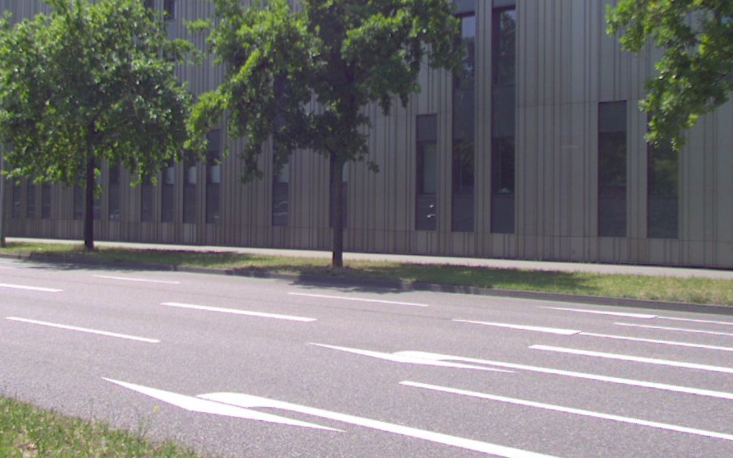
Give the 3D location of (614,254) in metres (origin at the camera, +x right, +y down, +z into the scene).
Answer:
(6.68, 0.65, 23.51)

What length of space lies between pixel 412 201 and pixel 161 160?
31.3ft

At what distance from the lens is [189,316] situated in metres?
11.5

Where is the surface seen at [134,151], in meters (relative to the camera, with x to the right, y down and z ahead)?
(-7.16, -2.30, 24.56)

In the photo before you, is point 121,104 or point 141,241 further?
point 141,241

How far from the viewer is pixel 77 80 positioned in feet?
76.7

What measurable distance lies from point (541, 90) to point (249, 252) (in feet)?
38.7

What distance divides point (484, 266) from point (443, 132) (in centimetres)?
488

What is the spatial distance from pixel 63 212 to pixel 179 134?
593 inches

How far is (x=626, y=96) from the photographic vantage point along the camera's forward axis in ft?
76.2

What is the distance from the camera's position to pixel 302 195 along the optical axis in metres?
29.4

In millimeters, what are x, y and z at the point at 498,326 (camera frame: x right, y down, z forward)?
(1735, 1262, 11440)

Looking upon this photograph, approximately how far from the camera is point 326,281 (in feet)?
61.2

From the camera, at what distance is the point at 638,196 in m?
23.1

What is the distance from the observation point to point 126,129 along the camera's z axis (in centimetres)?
2359

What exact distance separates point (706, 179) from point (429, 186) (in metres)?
8.21

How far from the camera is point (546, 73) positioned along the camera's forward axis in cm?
2442

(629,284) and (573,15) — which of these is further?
(573,15)

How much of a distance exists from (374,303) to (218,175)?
18819 mm

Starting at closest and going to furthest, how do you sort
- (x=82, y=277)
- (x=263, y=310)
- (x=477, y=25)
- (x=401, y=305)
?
(x=263, y=310) < (x=401, y=305) < (x=82, y=277) < (x=477, y=25)

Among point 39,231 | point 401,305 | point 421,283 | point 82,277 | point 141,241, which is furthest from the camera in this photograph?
point 39,231

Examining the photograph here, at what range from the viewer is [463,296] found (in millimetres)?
16634

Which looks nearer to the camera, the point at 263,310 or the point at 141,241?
the point at 263,310
